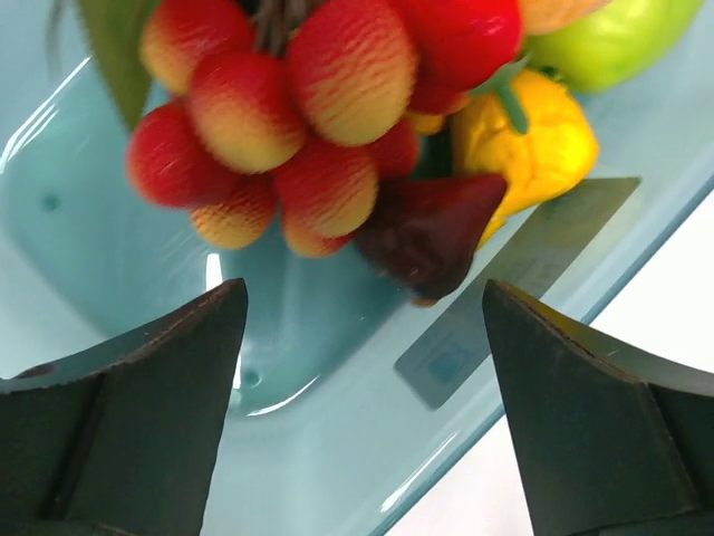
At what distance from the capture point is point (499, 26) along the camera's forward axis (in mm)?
119

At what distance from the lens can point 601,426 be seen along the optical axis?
79 mm

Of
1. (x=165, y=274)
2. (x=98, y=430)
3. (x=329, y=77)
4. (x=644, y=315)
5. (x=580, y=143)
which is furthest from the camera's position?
(x=644, y=315)

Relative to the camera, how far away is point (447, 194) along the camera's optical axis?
0.165m

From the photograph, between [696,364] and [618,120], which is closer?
[618,120]

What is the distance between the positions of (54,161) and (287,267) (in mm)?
126

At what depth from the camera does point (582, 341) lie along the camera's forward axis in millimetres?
91

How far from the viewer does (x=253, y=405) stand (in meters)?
0.229

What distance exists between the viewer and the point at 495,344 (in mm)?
133

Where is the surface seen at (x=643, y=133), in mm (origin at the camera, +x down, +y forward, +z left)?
(-57, 202, -132)

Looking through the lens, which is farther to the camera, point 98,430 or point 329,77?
point 329,77

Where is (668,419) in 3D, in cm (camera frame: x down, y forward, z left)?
(2.5, 6.4, -4.6)

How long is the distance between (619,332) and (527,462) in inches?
8.20

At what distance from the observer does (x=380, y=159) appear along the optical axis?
0.160 metres

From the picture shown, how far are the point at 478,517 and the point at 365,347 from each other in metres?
0.141

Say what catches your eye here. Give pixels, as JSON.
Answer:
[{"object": "yellow fruit", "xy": [524, 140]}]

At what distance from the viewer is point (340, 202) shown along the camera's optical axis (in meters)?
0.149

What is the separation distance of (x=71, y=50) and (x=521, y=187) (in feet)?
0.704
